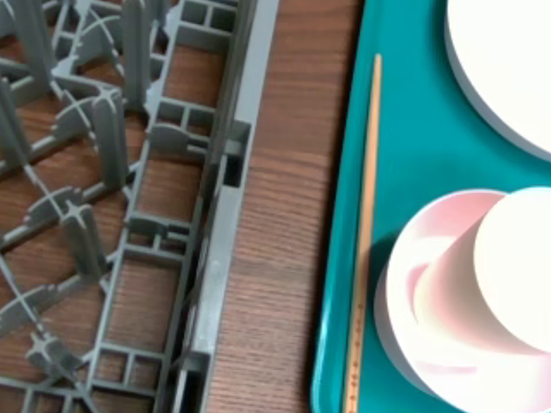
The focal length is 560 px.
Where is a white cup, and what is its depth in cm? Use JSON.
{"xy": [524, 291], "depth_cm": 23.9}
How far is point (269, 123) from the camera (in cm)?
34.0
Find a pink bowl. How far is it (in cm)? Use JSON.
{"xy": [513, 388], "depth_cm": 28.6}
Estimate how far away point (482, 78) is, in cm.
36.2
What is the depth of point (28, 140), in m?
0.281
